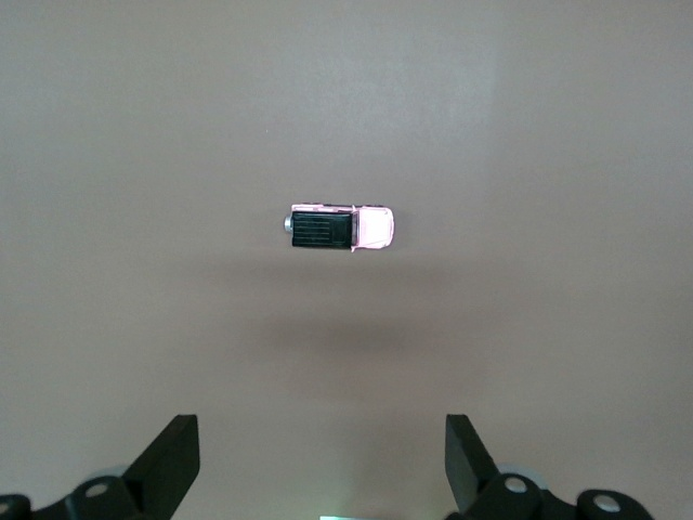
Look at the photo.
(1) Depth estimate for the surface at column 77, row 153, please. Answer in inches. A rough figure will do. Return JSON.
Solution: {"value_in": 21}
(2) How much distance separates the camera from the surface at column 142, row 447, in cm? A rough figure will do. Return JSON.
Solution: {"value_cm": 62}
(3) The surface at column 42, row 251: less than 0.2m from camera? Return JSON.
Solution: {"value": false}
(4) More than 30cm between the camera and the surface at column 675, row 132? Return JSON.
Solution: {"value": true}
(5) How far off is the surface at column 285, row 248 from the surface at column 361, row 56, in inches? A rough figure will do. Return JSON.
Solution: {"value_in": 10}
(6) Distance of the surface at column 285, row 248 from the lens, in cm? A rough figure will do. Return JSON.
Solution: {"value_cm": 55}
